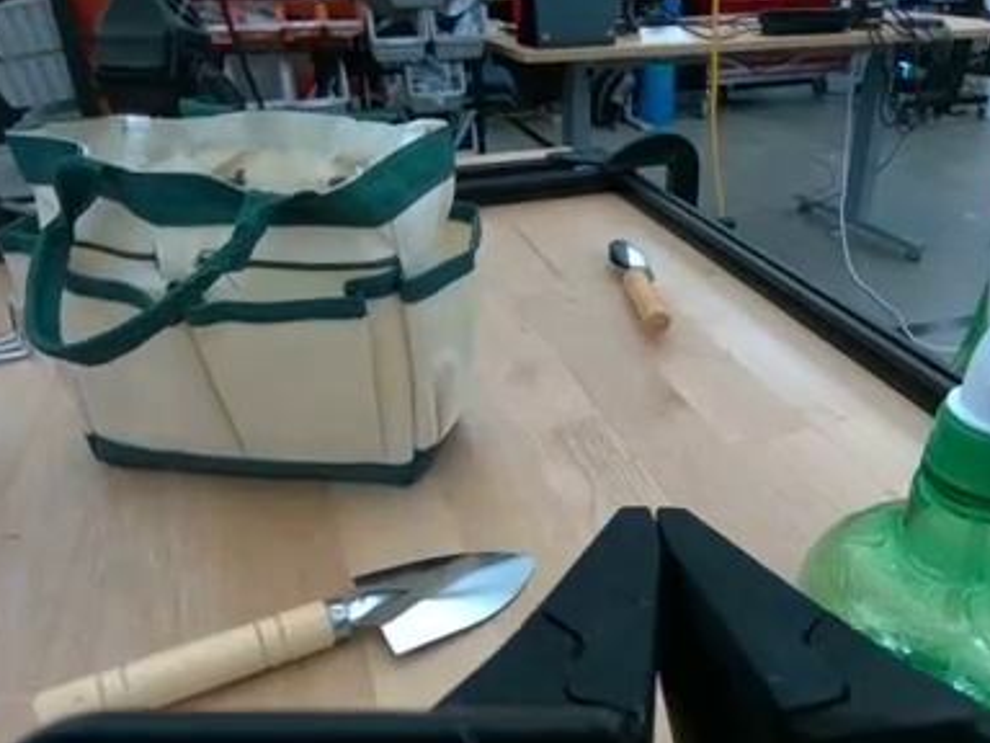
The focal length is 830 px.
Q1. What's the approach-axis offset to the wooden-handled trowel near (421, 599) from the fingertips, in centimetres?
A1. 17.0 centimetres.

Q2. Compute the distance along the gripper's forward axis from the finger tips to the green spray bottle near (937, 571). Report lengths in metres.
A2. 0.097 metres.

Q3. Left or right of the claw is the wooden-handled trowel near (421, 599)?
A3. Left.

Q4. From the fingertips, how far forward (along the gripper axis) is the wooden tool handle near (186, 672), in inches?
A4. 5.0 inches.

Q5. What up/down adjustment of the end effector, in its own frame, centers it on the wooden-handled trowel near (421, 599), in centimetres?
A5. Down by 12.6 centimetres.

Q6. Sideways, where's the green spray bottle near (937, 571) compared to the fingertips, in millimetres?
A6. Right by 89 millimetres.

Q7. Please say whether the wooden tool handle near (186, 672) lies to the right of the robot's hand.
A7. No.

